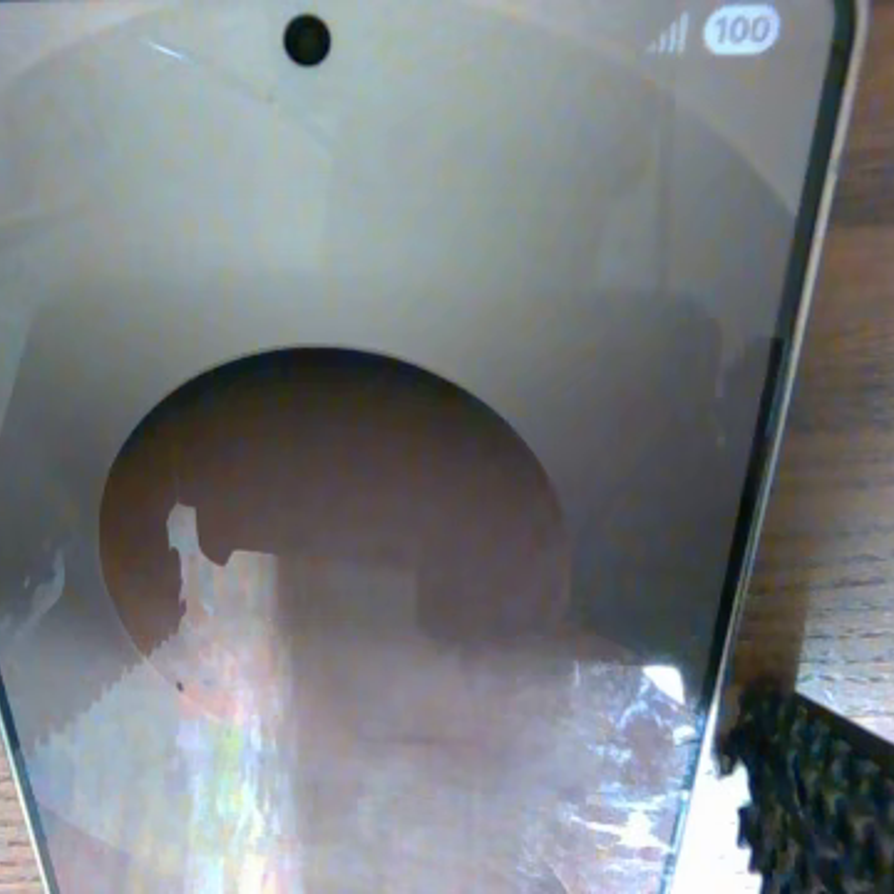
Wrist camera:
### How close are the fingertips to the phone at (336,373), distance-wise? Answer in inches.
1.8

